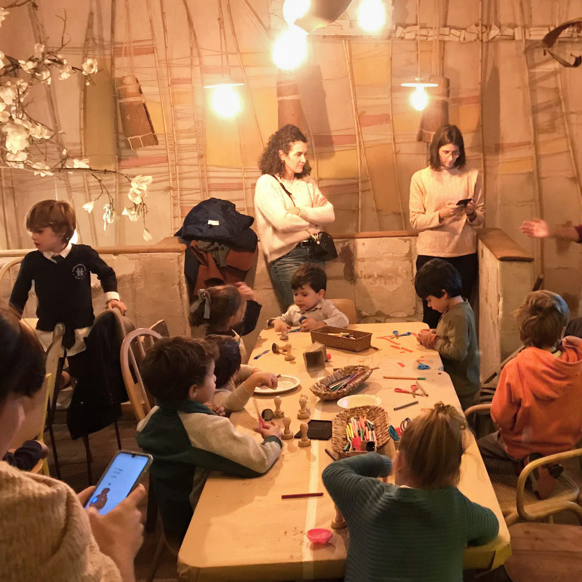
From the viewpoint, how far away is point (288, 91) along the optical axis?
5.05 m

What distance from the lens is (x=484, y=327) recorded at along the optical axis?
421cm

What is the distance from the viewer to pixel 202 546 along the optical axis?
1521mm

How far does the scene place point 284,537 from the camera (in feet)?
5.05

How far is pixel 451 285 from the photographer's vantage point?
300 centimetres

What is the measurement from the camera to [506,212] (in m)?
5.62

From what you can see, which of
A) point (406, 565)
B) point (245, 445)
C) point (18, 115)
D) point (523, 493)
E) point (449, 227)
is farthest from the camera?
point (449, 227)

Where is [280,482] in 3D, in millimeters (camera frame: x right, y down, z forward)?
(-30, 543, 1794)

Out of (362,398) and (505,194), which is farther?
(505,194)

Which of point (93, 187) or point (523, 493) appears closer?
point (523, 493)

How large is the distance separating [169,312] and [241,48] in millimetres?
2570

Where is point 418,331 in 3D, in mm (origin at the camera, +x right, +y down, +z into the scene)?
(655, 209, 3240)

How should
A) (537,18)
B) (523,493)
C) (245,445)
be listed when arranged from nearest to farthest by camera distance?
(245,445)
(523,493)
(537,18)

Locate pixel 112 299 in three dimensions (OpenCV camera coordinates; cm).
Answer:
(-95, 5, 337)

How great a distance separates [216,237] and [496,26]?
317 cm

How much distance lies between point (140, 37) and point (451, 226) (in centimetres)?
326

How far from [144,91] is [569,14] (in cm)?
373

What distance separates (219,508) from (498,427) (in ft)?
4.01

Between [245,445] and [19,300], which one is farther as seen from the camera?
[19,300]

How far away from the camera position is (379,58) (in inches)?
217

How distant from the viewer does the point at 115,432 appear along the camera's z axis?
399cm

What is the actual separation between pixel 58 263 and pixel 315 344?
148cm

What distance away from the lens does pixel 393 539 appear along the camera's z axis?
4.75 ft
